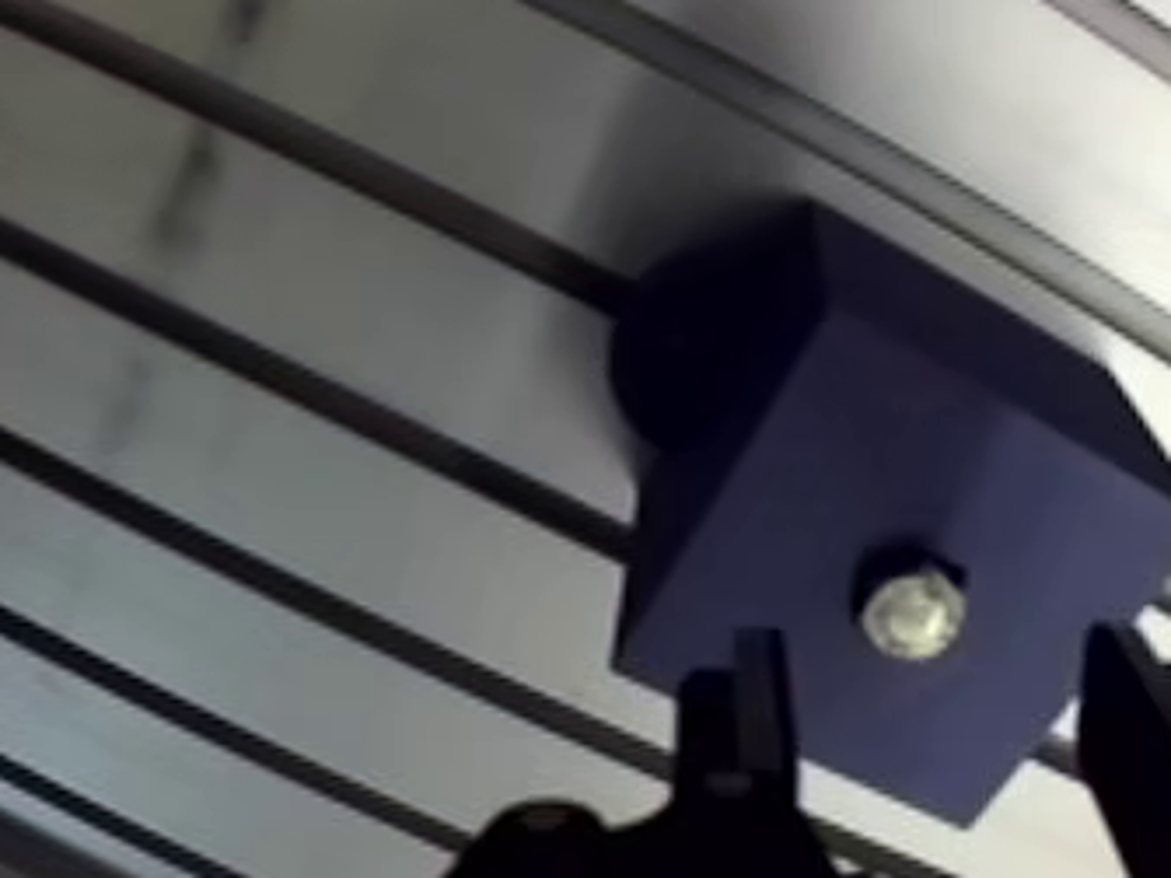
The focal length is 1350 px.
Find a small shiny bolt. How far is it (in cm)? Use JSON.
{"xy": [910, 617], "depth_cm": 21.8}
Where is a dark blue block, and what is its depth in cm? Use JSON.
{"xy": [868, 421], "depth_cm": 20.7}
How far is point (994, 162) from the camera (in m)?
0.254
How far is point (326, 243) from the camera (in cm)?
26.6
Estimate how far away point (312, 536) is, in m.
0.299
